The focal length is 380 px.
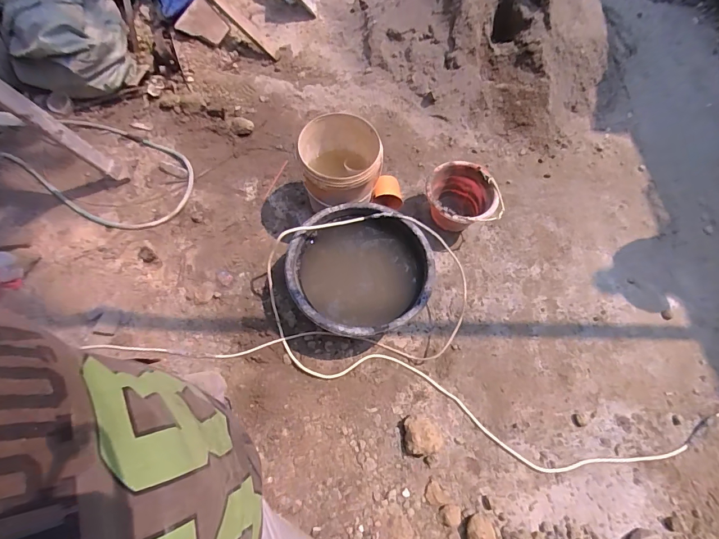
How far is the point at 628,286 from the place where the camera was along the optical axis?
5.103ft

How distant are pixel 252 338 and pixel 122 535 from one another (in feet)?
3.964

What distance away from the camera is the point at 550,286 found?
1552 mm

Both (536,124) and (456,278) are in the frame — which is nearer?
(456,278)

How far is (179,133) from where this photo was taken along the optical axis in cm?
176.5

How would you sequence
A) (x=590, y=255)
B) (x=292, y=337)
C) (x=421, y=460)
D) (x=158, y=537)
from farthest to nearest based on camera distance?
(x=590, y=255) > (x=292, y=337) > (x=421, y=460) > (x=158, y=537)

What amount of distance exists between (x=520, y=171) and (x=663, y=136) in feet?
2.445

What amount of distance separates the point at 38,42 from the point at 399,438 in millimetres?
2120

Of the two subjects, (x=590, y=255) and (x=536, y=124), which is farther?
(x=536, y=124)

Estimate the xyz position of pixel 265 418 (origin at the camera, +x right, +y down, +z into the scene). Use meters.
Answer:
(-0.311, 0.490, 1.258)

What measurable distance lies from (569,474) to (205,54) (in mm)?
2346

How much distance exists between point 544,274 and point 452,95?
36.89 inches

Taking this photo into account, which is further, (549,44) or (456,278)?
(549,44)

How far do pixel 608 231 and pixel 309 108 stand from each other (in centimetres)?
148.9

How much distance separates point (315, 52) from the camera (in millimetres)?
1990

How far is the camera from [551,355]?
1.429 m

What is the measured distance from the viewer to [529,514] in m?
1.213

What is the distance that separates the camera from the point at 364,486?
118.1cm

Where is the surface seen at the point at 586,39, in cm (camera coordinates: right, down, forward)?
(106.3, -107.8, 178.6)

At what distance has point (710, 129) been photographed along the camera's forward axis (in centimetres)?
186.9

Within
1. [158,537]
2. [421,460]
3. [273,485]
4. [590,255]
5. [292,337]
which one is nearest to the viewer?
[158,537]

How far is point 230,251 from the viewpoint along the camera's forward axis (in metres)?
1.580

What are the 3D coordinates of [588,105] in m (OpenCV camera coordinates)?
(1.093, -0.780, 1.815)
